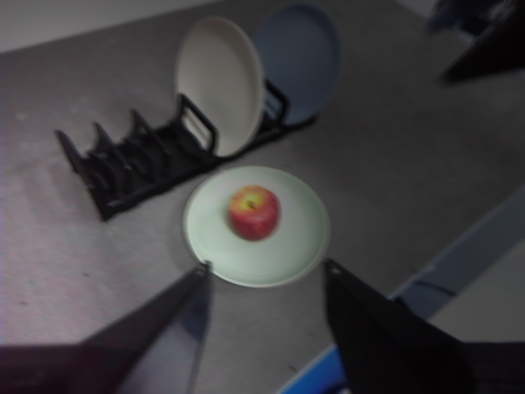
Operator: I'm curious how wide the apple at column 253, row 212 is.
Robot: From the image, the width of the apple at column 253, row 212 is estimated at 0.068 meters.
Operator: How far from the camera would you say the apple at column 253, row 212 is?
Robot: The distance between the lens and the apple at column 253, row 212 is 0.481 meters.
